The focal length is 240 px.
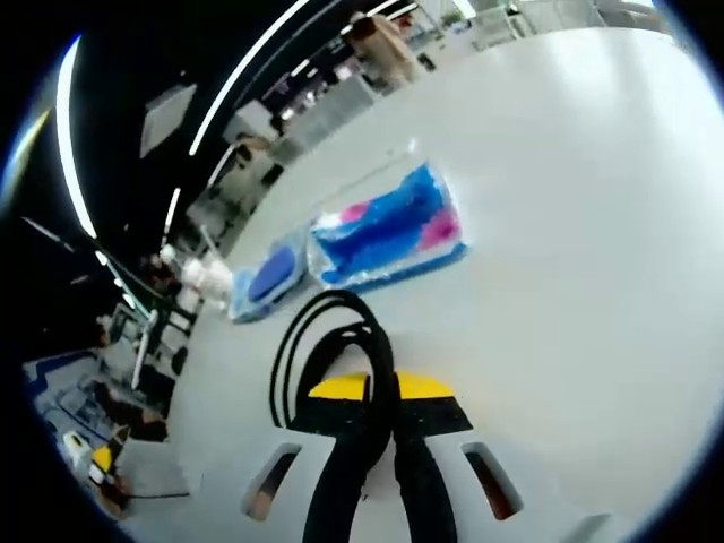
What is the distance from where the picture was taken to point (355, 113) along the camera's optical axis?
2.826 feet

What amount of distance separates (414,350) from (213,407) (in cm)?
32.8

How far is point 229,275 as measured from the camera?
13.96 inches

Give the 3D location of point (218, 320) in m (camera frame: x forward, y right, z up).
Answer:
(0.421, -0.332, -0.120)

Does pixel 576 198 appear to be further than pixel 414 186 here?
No

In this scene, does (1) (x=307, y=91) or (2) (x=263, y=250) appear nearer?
(2) (x=263, y=250)

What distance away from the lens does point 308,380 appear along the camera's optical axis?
0.501 ft

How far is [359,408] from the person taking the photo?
0.077 m

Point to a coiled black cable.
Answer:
(339, 373)

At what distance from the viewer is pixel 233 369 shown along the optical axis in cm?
26.4

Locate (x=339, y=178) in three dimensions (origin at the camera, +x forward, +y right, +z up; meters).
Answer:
(0.405, -0.063, 0.153)

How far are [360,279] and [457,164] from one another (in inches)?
5.79

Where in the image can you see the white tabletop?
[588, 227]

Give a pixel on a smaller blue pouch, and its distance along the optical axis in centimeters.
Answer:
(269, 275), 31.4 centimeters

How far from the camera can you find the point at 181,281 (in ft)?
1.148

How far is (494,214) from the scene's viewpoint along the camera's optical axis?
15.4 centimetres

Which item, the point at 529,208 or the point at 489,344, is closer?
the point at 489,344

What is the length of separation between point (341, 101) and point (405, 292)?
1003 millimetres

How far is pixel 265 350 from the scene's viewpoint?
0.781 ft

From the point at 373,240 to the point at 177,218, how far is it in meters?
5.653
